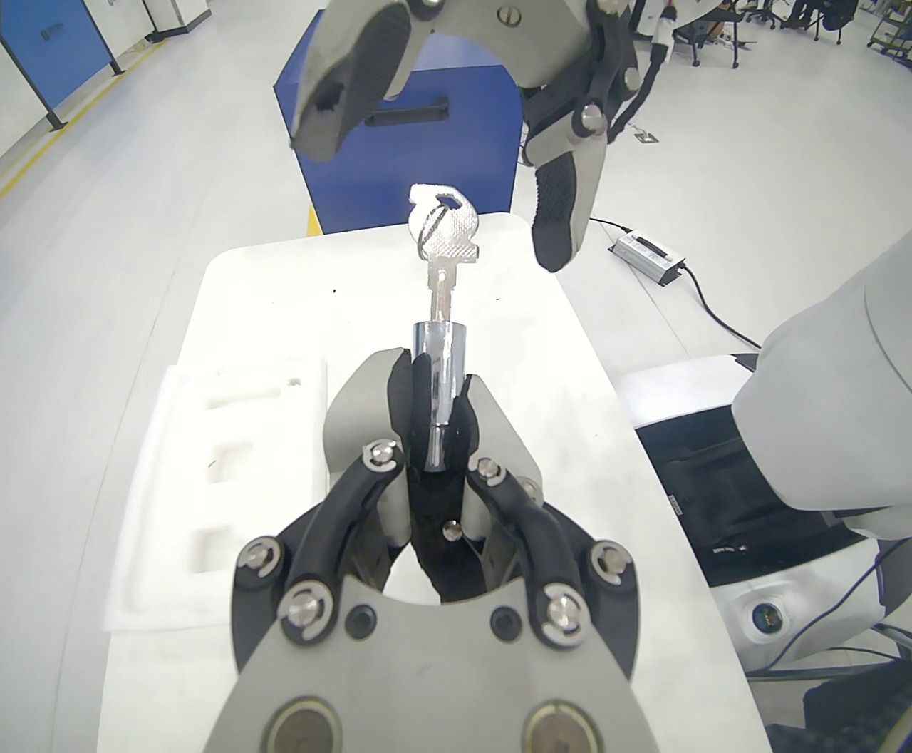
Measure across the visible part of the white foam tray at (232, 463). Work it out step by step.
Real span: about 28.7 cm
Opposite edges: (199, 626), (255, 365)
Apparent span = sqrt((255 - 199)^2 + (626 - 365)^2) = 267 px
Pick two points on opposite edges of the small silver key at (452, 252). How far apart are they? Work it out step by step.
Real span: about 2.3 cm
Opposite edges: (418, 252), (477, 252)
Apparent span = 477 - 418 = 59 px
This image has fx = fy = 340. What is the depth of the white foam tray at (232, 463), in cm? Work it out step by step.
Distance = focal length * real span / apparent span = 340 * 28.7 / 267 = 36.5 cm
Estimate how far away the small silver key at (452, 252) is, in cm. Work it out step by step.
Distance = focal length * real span / apparent span = 340 * 2.3 / 59 = 13.3 cm
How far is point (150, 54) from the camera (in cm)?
360.9
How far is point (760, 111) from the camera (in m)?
2.305
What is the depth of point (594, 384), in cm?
44.7
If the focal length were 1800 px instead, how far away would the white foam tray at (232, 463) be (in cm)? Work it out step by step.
Distance = focal length * real span / apparent span = 1800 * 28.7 / 267 = 193.5 cm
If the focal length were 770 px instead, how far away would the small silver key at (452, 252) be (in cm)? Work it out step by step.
Distance = focal length * real span / apparent span = 770 * 2.3 / 59 = 30.0 cm
